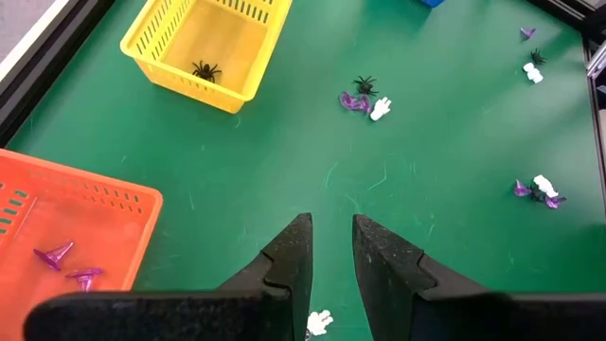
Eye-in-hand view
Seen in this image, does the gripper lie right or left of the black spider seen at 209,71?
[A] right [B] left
A
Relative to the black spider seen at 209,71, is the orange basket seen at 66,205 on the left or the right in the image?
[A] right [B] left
B
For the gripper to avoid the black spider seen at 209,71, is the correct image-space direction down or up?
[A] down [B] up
A
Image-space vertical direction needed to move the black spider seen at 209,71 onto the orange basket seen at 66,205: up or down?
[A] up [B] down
B
